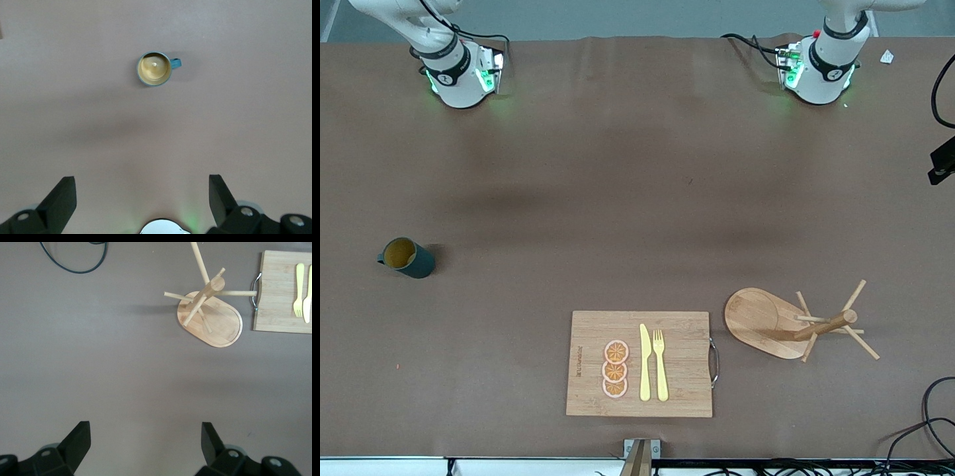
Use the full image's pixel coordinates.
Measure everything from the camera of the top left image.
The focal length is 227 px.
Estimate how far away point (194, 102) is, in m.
0.636
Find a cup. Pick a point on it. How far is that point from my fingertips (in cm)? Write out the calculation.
Where the fingertips would meet: pixel (142, 179), depth ≈ 16.4 cm
Cup: pixel (154, 69), depth ≈ 61.3 cm
Forward = object depth - fingertip depth = 61.3 - 16.4 = 44.9 cm
Right of the fingertips ≈ 0.3 cm
Down from the fingertips ≈ -13.6 cm
Total distance = √(forward² + right² + down²) = √(44.9² + 0.3² + (-13.6)²) = 46.9 cm
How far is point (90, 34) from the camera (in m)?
0.602
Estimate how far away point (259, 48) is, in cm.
60.3
